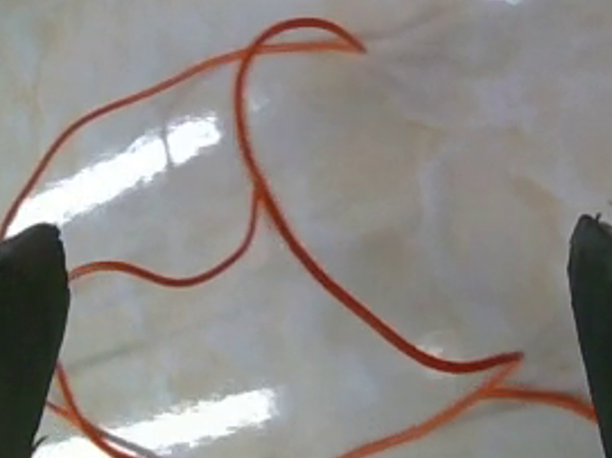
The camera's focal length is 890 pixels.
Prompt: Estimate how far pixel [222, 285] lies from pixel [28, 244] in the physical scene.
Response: It's about 95 millimetres.

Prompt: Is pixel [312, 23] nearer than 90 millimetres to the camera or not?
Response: No

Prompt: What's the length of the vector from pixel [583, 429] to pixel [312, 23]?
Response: Straight line: 109 millimetres.

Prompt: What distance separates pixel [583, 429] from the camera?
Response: 171 millimetres.

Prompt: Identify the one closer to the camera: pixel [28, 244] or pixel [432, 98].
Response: Looks like pixel [28, 244].

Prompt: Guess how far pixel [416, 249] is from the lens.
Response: 193 millimetres, roughly.

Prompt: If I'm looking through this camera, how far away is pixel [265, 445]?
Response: Depth: 215 millimetres.

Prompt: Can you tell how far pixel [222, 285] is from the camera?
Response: About 225 millimetres from the camera.

